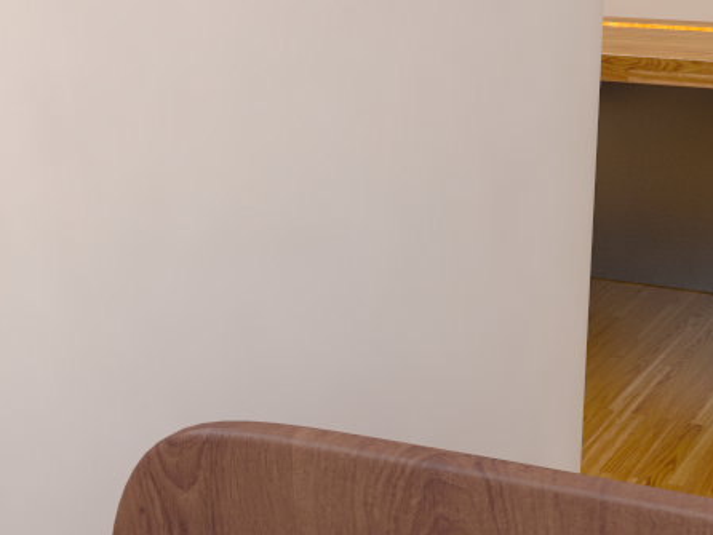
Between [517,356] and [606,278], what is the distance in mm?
2649

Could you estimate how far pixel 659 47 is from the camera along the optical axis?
255cm

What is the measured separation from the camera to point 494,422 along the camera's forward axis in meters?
0.72

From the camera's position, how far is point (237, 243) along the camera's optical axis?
64 cm

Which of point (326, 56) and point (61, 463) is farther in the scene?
point (61, 463)

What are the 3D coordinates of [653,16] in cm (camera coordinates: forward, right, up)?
(493, 104, 88)

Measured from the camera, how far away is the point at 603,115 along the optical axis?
127 inches

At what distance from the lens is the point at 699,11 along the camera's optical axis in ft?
15.9

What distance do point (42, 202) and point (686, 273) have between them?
2727 millimetres

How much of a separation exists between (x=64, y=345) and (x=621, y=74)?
1.92 m

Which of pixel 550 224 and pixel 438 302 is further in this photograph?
pixel 550 224

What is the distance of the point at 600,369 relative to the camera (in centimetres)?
268

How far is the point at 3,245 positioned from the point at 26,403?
3.0 inches

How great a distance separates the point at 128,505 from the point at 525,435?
29 cm

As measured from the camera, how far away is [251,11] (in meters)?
0.62

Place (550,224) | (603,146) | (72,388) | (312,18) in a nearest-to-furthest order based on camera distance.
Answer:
(312,18)
(72,388)
(550,224)
(603,146)

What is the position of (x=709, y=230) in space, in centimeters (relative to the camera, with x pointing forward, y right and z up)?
(317, 80, 8)

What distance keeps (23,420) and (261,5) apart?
0.23 metres

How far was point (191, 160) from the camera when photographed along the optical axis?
2.07 feet

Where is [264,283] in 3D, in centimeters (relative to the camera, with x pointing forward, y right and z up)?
(65, -4, -1)

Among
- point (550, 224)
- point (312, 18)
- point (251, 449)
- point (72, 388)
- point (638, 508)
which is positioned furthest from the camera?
point (550, 224)

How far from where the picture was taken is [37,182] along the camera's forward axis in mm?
645

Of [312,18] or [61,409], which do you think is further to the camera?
[61,409]
